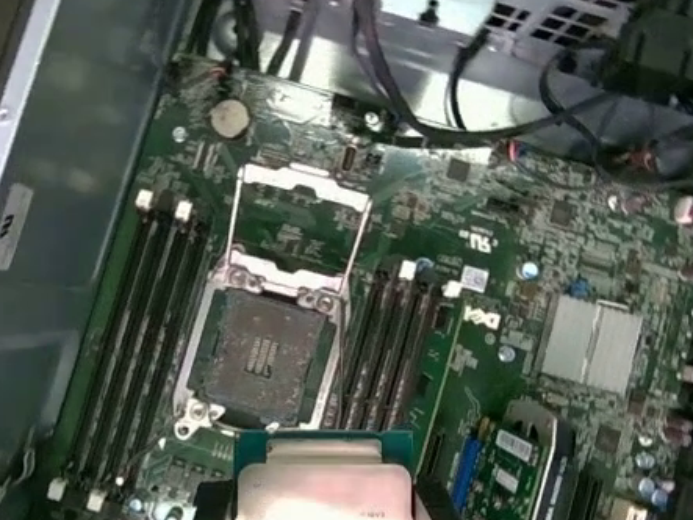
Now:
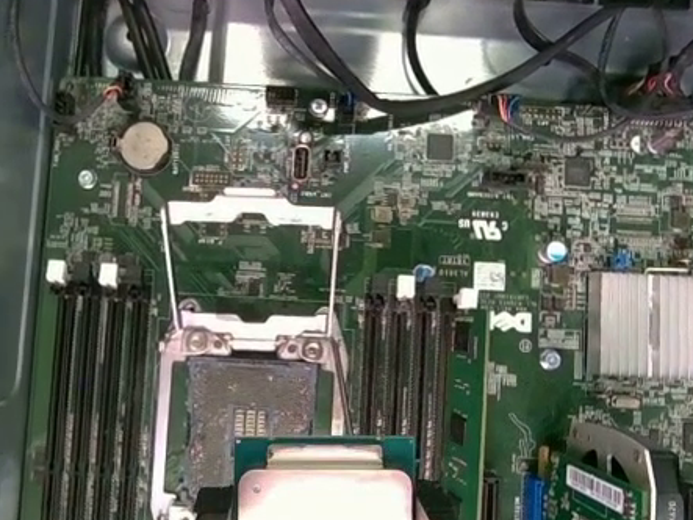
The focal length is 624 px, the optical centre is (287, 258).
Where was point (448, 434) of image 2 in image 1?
[414, 390]
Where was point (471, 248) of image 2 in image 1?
[465, 254]
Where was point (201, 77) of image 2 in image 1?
[283, 74]
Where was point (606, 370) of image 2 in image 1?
[547, 371]
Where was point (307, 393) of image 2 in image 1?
[313, 337]
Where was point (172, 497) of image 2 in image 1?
[192, 392]
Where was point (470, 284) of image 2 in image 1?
[457, 280]
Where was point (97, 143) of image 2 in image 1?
[193, 108]
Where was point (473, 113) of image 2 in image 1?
[490, 150]
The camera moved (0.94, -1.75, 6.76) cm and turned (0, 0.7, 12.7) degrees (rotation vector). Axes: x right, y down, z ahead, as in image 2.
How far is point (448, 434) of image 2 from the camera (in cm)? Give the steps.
Same point in image 1: (414, 390)
Lens distortion: small
Without the rotation = (414, 390) rotated by (0, -0.7, -12.7) degrees = (432, 359)
Disparity in y = 359 - 434 = -75 px
Pixels from centre = 359 - 258 = 101 px
Depth = (focal length * move down - pixels from centre * move ahead) / disparity = (624 * (-1.75) - 101 * 6.76) / (-75) = (-1092 - 682.76) / (-75) = -1774.76 / (-75) = 23.7 cm
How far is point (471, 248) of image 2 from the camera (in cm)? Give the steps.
Same point in image 1: (465, 254)
Lens distortion: small
Without the rotation = (465, 254) rotated by (0, -0.7, -12.7) degrees = (452, 216)
Disparity in y = 216 - 248 = -32 px
Pixels from centre = 216 - 258 = -42 px
Depth = (focal length * move down - pixels from centre * move ahead) / disparity = (624 * (-1.75) - (-42) * 6.76) / (-32) = (-1092 - (-283.92)) / (-32) = -808.08 / (-32) = 25.3 cm
